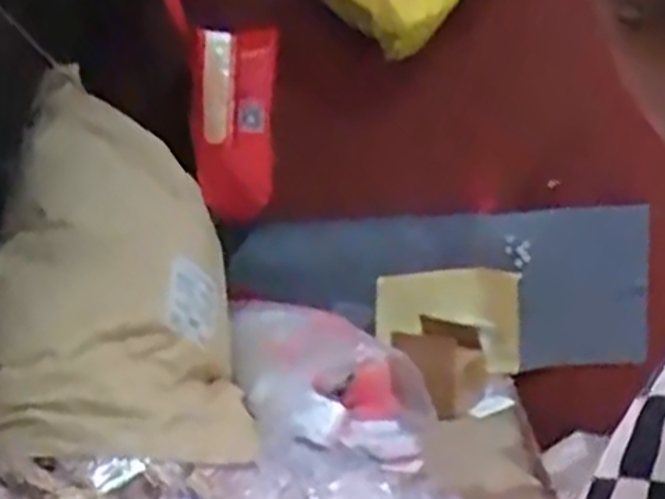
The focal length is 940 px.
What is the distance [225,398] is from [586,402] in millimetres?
770

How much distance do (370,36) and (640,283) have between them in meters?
0.73

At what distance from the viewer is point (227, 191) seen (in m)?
1.64

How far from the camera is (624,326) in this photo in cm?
188.3

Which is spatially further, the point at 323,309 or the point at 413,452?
the point at 323,309

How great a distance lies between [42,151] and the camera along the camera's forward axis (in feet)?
4.77

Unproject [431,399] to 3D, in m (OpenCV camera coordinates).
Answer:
(0.162, 0.247, 1.553)

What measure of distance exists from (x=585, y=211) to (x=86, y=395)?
3.618ft

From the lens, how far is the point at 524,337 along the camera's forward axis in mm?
1834

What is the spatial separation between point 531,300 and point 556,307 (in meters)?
0.07

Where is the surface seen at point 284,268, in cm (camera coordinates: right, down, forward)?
(-8.7, 3.4, 170.4)

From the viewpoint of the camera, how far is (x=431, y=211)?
6.042 feet

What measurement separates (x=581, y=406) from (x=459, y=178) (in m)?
0.50

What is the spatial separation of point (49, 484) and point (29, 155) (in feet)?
1.73

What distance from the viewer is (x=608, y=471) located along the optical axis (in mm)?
308

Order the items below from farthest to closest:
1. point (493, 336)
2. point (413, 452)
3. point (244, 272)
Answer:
point (493, 336) → point (244, 272) → point (413, 452)

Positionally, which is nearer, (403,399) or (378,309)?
(403,399)

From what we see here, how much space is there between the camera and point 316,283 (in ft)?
5.64

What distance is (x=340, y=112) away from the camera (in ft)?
5.91

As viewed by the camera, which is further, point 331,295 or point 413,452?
point 331,295

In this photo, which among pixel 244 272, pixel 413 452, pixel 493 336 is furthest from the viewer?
pixel 493 336

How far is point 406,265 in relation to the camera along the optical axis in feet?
5.95

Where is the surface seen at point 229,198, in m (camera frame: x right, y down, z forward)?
(-0.181, -0.089, 1.644)
